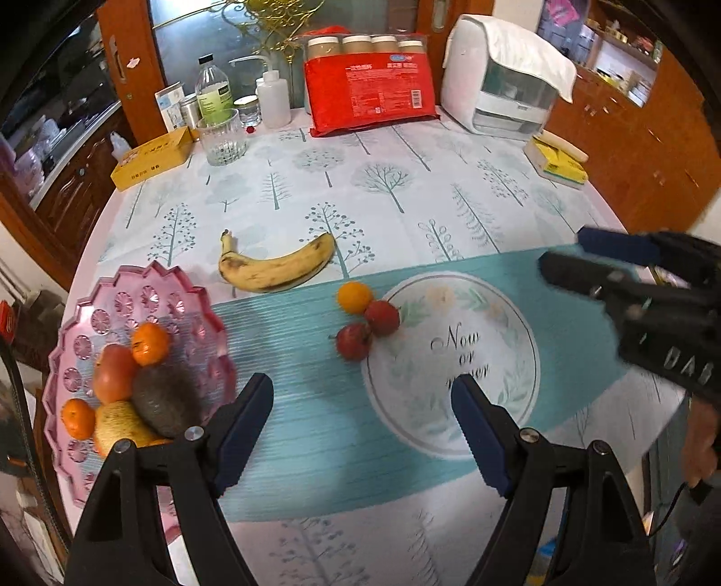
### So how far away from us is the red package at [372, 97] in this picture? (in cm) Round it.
41 centimeters

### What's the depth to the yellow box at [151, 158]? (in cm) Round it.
38 centimeters

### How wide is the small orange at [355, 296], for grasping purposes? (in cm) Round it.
3 centimeters

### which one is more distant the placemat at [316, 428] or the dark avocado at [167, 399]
The placemat

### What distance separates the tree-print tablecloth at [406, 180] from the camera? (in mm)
396 millimeters

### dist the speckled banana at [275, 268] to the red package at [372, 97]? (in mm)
395 millimeters

